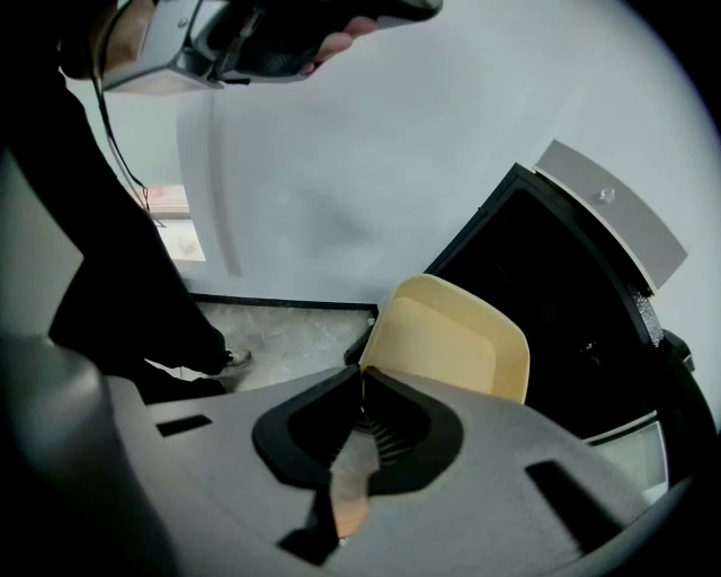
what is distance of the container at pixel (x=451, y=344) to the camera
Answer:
6 inches
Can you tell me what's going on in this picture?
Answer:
A fisheye view past a grey and black gripper shows a cream bin beside a large black boxy object, with a person in dark clothes holding a device near a pale wall.
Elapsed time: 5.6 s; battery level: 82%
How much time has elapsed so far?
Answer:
The elapsed time is 5.6 s.
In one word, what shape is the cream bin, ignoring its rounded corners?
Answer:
Rectangular
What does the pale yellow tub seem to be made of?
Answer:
Smooth plastic
